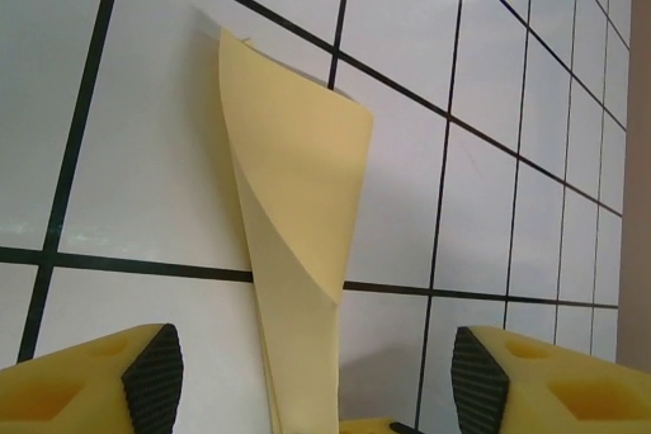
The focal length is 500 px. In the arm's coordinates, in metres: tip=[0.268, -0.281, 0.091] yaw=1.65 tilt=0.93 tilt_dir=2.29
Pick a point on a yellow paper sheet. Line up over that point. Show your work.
Yellow paper sheet: at (300, 136)
Where the gripper would land: (114, 286)
Error right in the image ~ 0.074 m
Error up in the image ~ 0.049 m
Image right, in the arm's axes = (cos(yaw), sin(yaw)) = (cos(1.65), sin(1.65)) = (-0.079, 0.997)
Image up, in the arm's axes = (-sin(yaw), cos(yaw)) = (-0.997, -0.079)
Move = error right * image right + error up * image up = 0.074 * (-0.079, 0.997) + 0.049 * (-0.997, -0.079) = (-0.055, 0.070) m
New position = tip + move = (0.268, -0.281) + (-0.055, 0.070) = (0.213, -0.211) m
Distance to move = sqrt((-0.055)**2 + 0.070**2) = 0.089 m
Lined up before the move (within 0.02 m)? 0.089 >= 0.02, so no
